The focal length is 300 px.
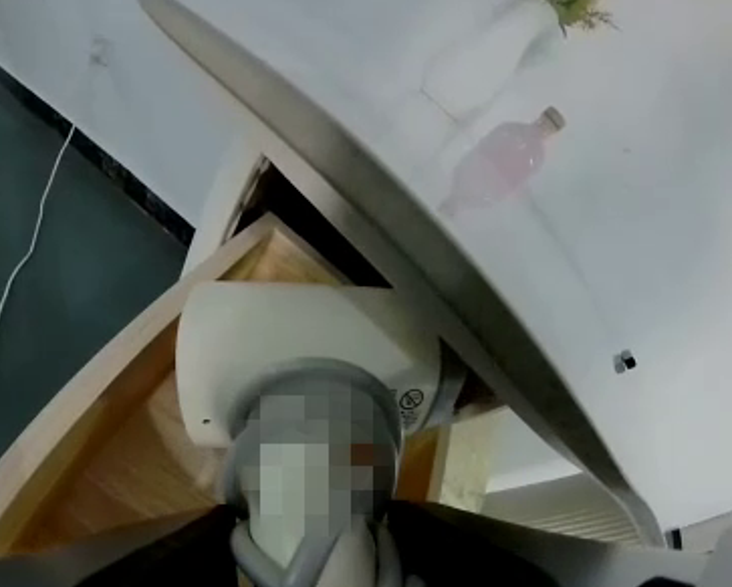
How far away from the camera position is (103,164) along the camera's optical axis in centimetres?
78.1

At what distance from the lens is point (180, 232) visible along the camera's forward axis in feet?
2.806

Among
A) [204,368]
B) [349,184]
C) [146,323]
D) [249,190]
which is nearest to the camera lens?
[349,184]

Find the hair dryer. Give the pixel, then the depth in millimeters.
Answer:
(285,345), 94 millimeters

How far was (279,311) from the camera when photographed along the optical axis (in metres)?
0.099

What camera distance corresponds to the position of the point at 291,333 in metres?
0.096

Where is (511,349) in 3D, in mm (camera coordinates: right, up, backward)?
(34, -12, -69)

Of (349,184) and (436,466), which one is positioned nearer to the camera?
(349,184)

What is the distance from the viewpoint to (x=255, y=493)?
66mm

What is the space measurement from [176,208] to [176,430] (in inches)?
33.40

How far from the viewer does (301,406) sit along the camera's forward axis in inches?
3.26

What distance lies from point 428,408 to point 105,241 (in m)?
1.004

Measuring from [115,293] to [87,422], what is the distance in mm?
794

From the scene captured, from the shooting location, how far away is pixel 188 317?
91mm

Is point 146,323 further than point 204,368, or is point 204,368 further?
point 146,323

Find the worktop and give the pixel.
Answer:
(605, 249)

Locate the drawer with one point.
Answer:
(89, 428)

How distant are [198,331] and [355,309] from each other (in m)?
0.054

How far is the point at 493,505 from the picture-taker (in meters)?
0.591

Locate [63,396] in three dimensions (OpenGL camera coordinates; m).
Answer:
(-0.119, -0.036, -0.080)
